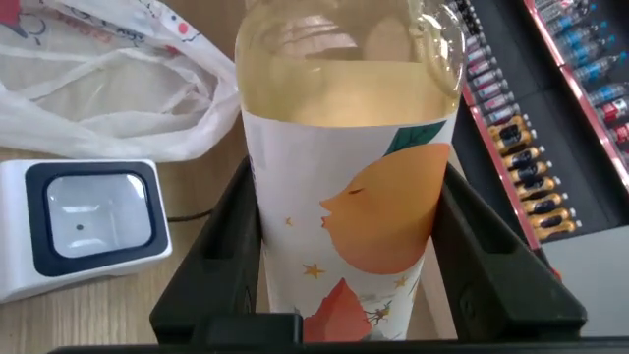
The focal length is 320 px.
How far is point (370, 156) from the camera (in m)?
0.076
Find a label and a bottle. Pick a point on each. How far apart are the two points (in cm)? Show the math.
Label: pixel (350, 180), depth ≈ 7.9 cm
Bottle: pixel (350, 72), depth ≈ 7.1 cm
Gap in the image plane ≈ 2.4 cm
Depth gap = 7.9 − 7.1 = 0.8 cm
Straight-line distance = √(gap in the image plane² + depth gap²) = √(2.4² + 0.8²) = 2.5 cm
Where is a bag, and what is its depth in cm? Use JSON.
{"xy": [119, 88], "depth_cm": 36.3}
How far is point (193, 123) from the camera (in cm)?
40.8
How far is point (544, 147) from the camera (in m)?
1.730
